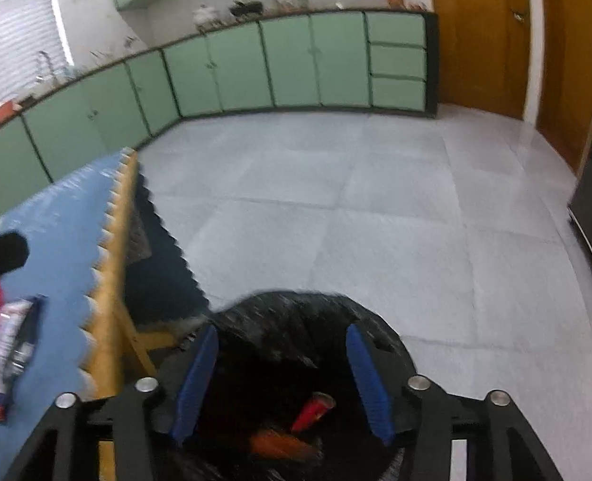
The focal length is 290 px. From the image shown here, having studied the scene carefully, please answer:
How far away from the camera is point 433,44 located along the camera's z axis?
1.396 metres

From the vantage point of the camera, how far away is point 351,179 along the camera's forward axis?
124.0cm

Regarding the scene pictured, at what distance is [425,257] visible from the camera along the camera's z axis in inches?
33.88

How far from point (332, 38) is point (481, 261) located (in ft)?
5.415

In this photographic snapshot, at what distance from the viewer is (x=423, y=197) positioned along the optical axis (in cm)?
109.1

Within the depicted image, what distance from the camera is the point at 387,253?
2.926 feet

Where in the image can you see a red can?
[313,411]

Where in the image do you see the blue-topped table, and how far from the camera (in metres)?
(59,223), 0.305 metres

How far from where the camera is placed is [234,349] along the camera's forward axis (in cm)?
40.1

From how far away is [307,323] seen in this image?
0.422 metres

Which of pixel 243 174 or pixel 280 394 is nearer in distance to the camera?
pixel 280 394

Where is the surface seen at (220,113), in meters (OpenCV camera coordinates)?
(-0.633, -1.090, 2.259)

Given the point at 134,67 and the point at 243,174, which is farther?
the point at 134,67

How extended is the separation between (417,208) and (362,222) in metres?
0.240

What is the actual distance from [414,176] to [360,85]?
965 millimetres

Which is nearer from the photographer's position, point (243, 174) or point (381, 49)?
point (243, 174)

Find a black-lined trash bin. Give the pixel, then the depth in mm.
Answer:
(305,309), 418 mm

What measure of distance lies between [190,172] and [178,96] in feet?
4.117

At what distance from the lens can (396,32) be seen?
142.7 centimetres

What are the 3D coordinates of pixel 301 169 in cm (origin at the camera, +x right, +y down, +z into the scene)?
(2.8, -33.6, 135.1)
